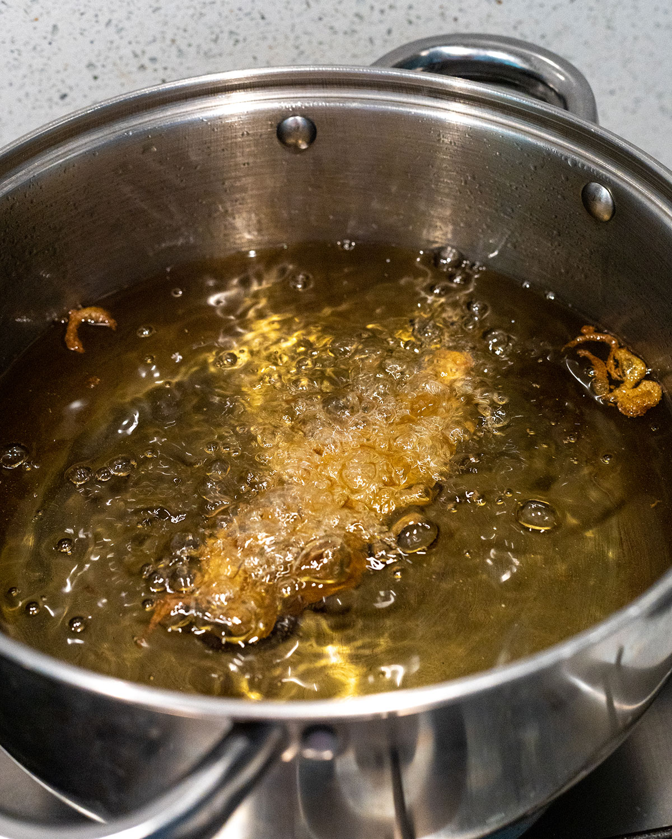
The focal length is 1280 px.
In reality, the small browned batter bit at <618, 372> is 1 in wide.
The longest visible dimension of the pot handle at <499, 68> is 3 in.
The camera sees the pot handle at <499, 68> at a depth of 20 in.
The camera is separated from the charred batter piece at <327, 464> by 19 in.
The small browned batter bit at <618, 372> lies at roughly 20 in from the camera.
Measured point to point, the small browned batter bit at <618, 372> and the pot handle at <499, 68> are 5 in apart.
